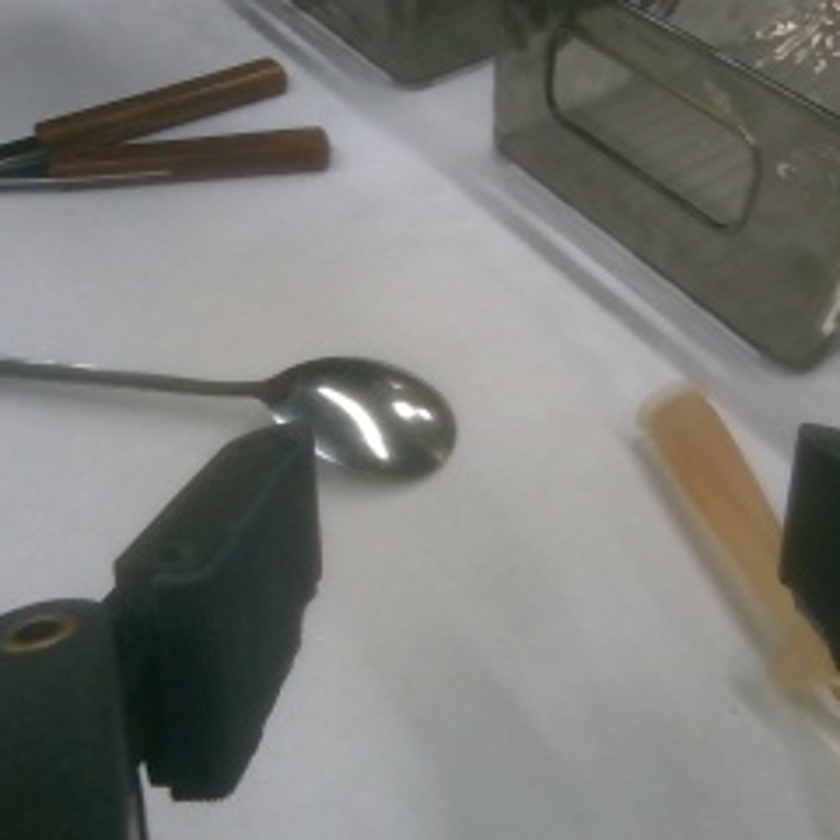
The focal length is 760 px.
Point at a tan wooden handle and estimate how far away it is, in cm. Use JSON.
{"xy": [131, 117], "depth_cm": 28.6}
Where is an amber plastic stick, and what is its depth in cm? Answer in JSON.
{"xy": [698, 449], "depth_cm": 19.5}
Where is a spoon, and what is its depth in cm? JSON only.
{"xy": [376, 414], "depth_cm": 20.5}
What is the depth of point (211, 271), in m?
0.248
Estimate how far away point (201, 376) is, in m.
0.221
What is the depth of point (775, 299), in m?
0.214
